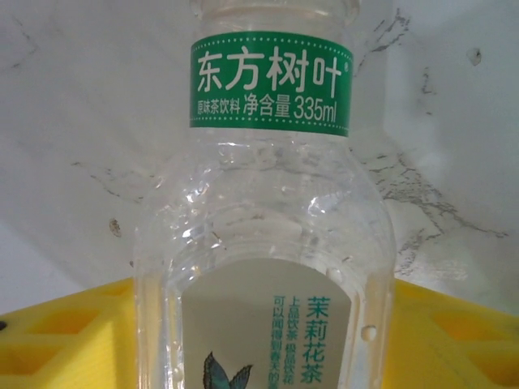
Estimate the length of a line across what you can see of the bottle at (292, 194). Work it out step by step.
True size: about 7.9 cm
Opposite edges: (149, 194), (379, 194)
Size in pixels = 379 - 149 = 230 px
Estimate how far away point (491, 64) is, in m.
0.094
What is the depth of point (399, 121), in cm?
10.1
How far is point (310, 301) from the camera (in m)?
0.063
